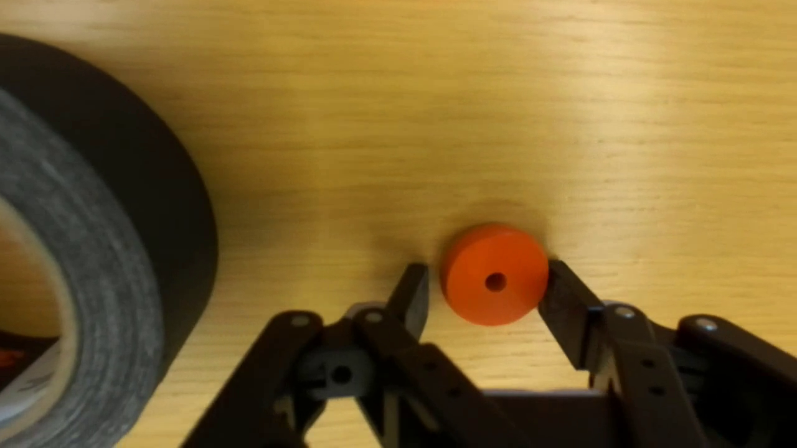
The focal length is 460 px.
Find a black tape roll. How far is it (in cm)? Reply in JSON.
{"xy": [103, 188], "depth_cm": 9.8}
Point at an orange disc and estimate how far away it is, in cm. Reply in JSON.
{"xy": [494, 275], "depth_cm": 16.1}
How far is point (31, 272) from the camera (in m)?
0.15
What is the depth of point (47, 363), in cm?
14.4
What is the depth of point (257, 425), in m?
0.08
